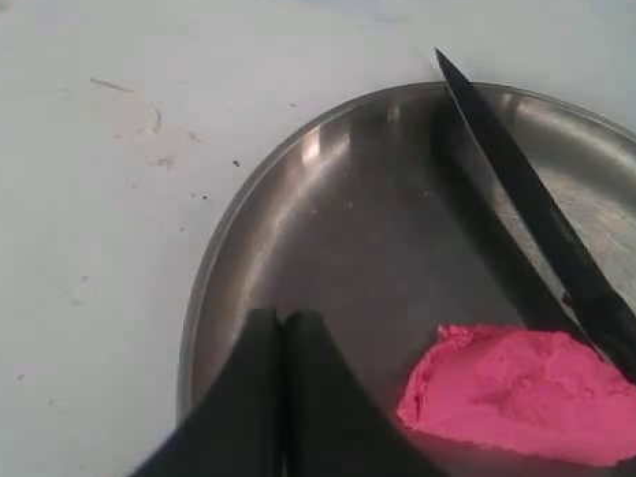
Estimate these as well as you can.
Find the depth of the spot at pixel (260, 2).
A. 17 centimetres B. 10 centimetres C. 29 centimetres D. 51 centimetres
C
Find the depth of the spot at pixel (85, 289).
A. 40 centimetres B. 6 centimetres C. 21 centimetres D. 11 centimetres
C
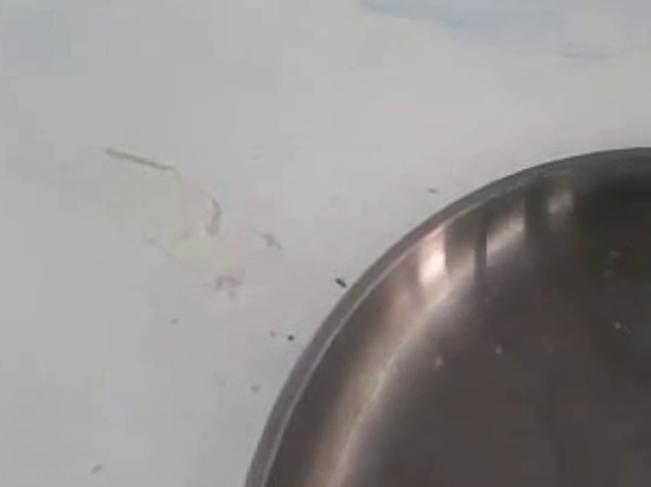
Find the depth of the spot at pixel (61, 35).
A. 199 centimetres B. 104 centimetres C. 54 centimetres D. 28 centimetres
D
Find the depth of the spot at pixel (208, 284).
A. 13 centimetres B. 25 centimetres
B
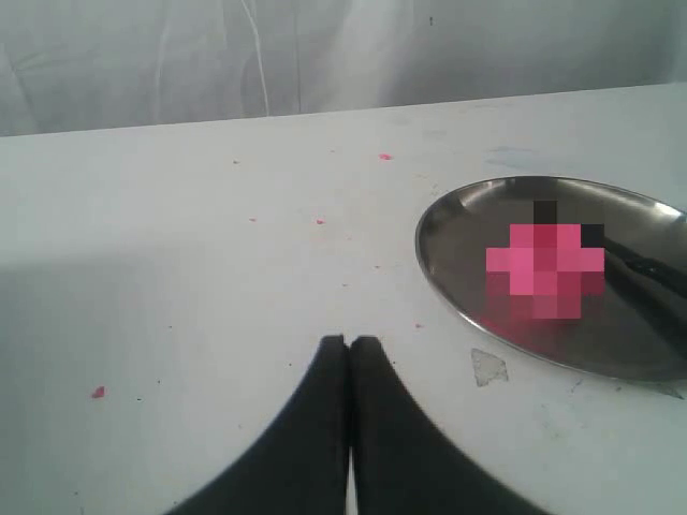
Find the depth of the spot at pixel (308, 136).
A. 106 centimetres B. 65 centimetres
B
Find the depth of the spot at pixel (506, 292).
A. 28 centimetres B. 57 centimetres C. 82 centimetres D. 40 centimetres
D
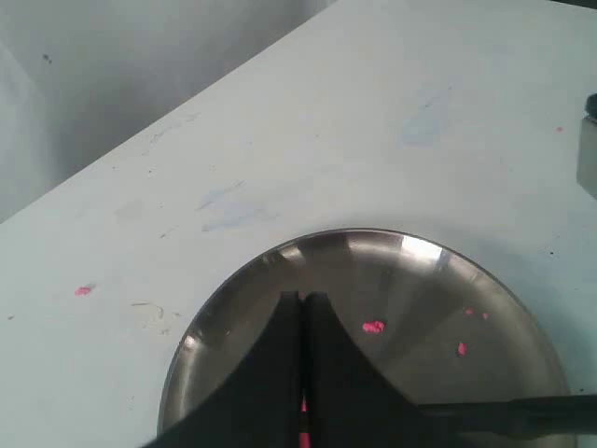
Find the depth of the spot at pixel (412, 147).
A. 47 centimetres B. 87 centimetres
A
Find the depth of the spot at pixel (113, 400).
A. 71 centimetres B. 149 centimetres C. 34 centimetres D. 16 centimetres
C
